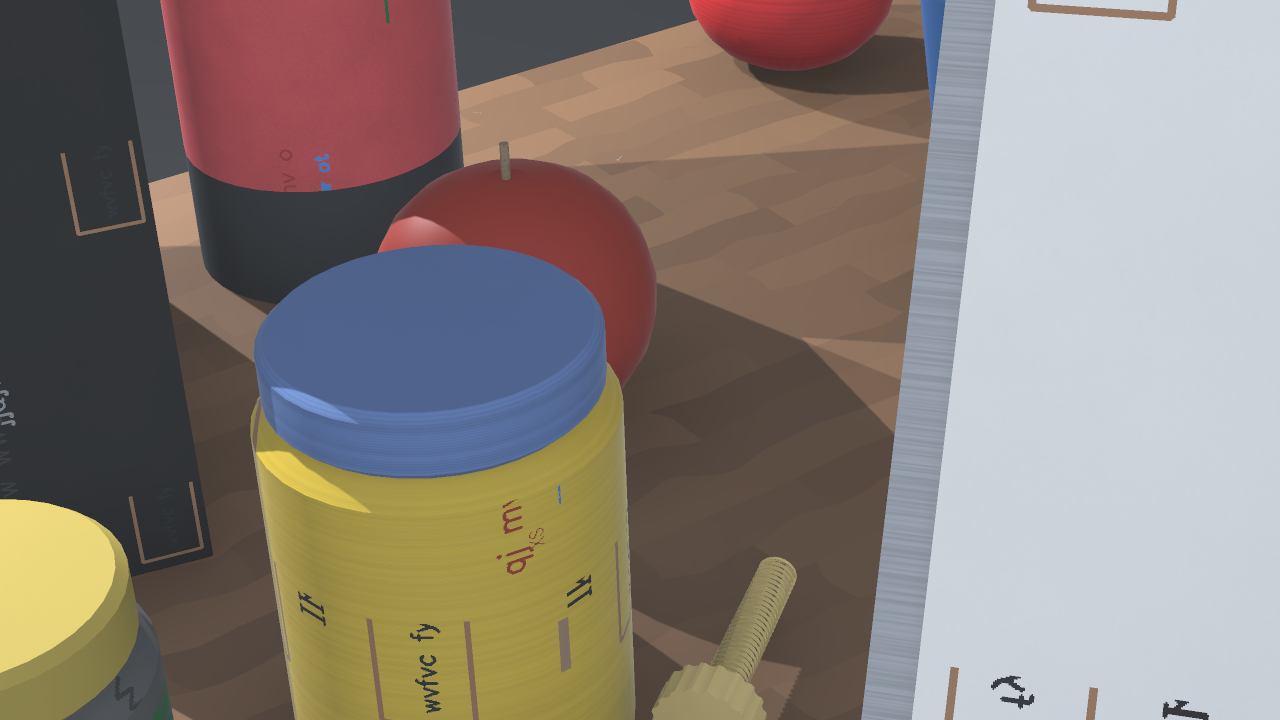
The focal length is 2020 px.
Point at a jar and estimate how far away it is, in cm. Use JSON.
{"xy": [446, 491], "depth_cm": 38.4}
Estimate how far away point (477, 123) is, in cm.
74.5
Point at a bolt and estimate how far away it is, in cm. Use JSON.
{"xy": [734, 656], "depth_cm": 45.7}
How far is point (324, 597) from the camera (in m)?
0.402
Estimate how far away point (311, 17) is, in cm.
58.3
